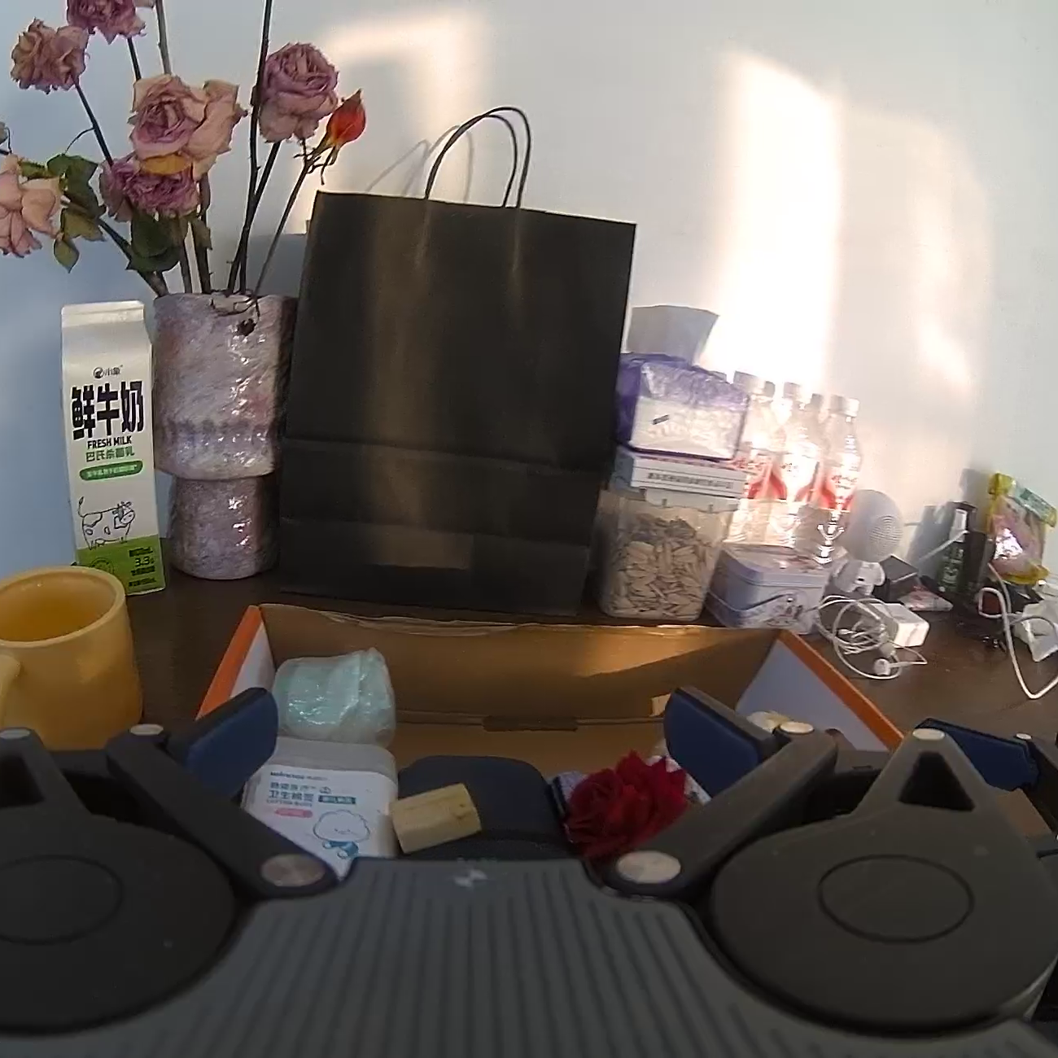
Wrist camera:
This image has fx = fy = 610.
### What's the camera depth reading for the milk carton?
In camera coordinates, the milk carton has a depth of 39.1 centimeters.

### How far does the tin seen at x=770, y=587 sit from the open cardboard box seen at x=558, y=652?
The direct distance between the open cardboard box and the tin works out to 26.4 centimeters.

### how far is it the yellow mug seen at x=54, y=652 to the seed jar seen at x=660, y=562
Between the yellow mug and the seed jar, the distance is 44.1 centimeters.

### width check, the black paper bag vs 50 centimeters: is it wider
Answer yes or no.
no

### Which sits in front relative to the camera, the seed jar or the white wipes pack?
In this photo, of the seed jar and the white wipes pack, the one closer to the camera is the white wipes pack.

